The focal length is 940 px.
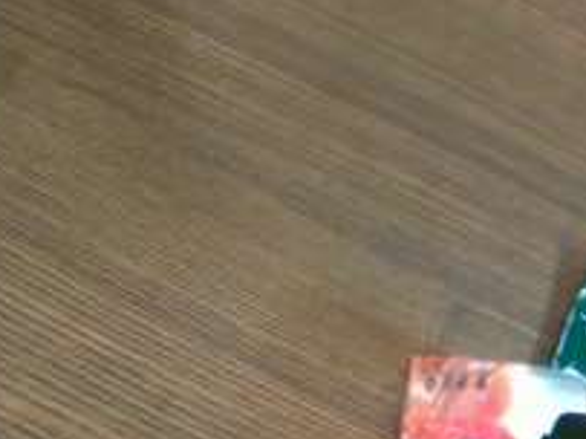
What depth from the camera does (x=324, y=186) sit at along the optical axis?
12.49 inches

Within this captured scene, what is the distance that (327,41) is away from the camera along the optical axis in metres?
0.32

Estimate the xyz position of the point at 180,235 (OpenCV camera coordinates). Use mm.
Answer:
(-35, 5, 293)

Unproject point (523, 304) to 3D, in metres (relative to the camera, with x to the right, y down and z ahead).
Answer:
(0.074, 0.028, 0.346)

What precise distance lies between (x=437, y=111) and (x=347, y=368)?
94mm

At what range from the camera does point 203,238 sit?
296 millimetres

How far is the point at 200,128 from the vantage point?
0.30 meters

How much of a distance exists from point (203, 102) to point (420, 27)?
0.09 m

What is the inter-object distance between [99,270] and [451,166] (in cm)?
12.9

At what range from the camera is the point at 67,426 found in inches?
10.65

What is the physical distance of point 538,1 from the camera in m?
0.36

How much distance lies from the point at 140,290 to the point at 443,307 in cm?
10.4

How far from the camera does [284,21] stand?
317 mm

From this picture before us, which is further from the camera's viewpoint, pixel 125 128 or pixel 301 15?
pixel 301 15

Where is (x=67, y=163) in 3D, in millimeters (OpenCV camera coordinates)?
(-68, -17, 278)

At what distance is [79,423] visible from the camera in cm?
27.2

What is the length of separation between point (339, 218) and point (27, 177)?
0.10m

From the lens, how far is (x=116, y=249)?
28.3cm

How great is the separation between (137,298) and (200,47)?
0.08m
